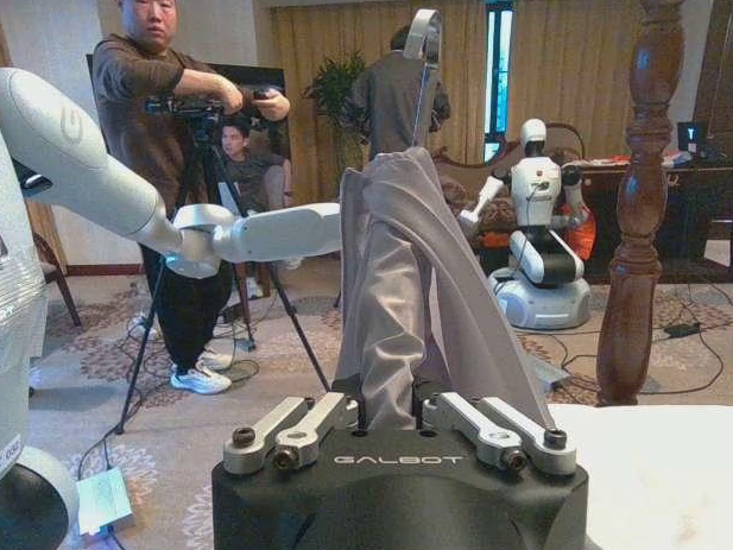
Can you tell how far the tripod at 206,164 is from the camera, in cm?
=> Close to 177.8 centimeters.
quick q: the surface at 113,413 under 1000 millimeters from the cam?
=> no
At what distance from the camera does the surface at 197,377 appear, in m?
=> About 2.058 meters from the camera.
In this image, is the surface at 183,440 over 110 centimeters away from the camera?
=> yes
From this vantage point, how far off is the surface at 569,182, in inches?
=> Roughly 107.9 inches from the viewpoint.
